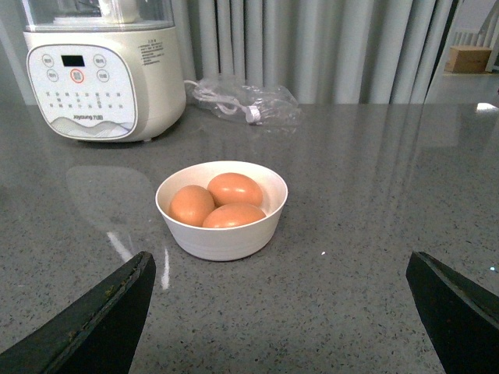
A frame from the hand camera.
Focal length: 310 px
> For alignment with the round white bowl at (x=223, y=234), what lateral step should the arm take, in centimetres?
Left by 2.9 centimetres
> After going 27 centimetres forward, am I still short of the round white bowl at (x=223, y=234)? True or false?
False
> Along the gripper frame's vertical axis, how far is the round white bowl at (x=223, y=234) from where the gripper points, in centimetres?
Down by 7.7 centimetres
